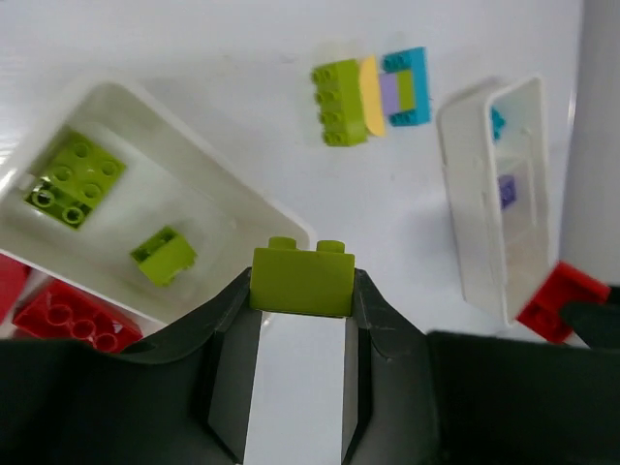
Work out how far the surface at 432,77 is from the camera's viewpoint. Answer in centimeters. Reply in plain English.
From the viewpoint of this photo, the surface at 432,77 is 37.3cm away.
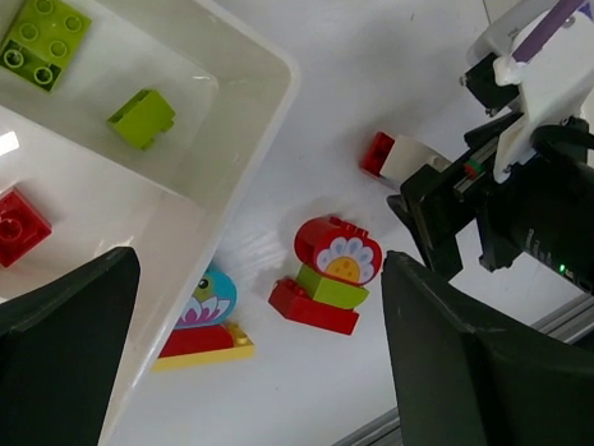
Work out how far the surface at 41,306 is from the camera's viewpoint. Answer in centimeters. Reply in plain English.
From the viewpoint of this photo, the surface at 41,306 is 9.6cm away.
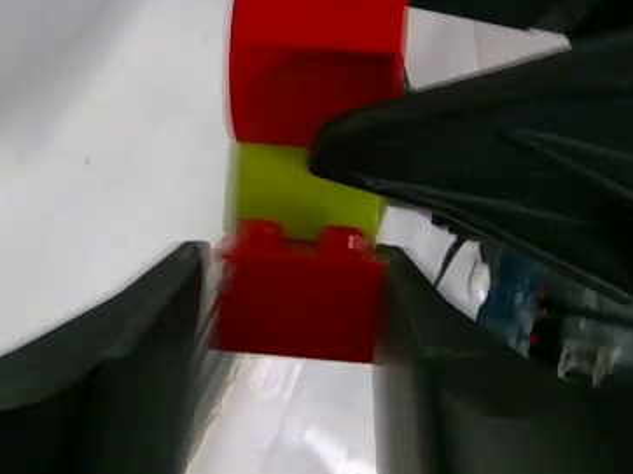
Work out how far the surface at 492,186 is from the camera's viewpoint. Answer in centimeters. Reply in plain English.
From the viewpoint of this photo, the surface at 492,186 is 13.2cm away.
